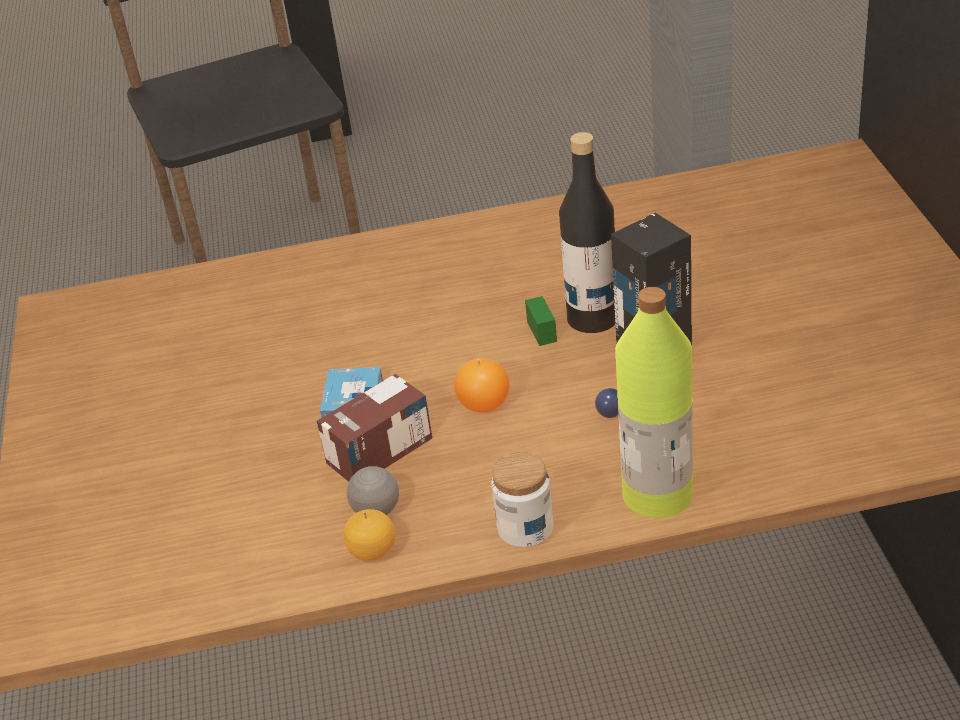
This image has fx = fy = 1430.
closer one (the spot at pixel (x=799, y=158), the bottle seen at (x=587, y=244)): the bottle seen at (x=587, y=244)
the box seen at (x=375, y=427) z-depth: 1.8 meters
estimated depth of the ball seen at (x=607, y=403): 1.9 meters
the spot at pixel (x=725, y=238) depth (from camera): 2.2 meters
Distance (the bottle seen at (x=587, y=244), the box seen at (x=375, y=427)): 0.4 meters
